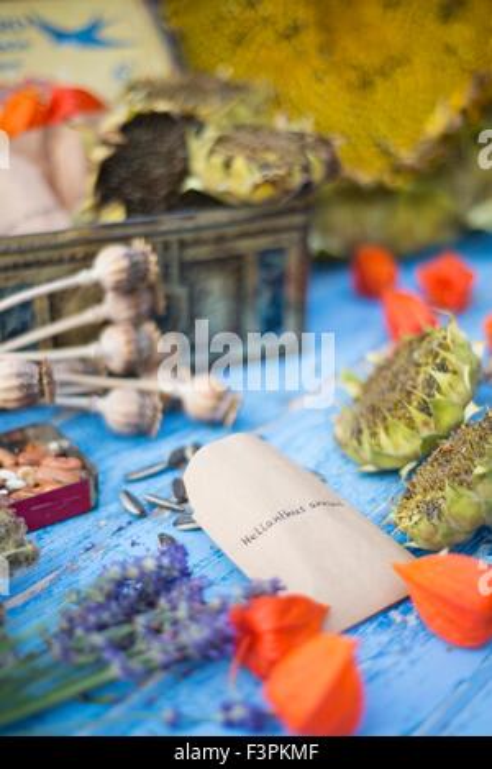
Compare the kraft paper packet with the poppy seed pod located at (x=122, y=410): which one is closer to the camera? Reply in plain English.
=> The kraft paper packet is nearer.
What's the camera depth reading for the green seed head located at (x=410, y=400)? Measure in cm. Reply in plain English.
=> I'd say 56.1 centimeters.
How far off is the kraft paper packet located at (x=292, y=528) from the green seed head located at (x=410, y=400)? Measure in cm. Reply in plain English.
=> I get 8.3 centimeters.
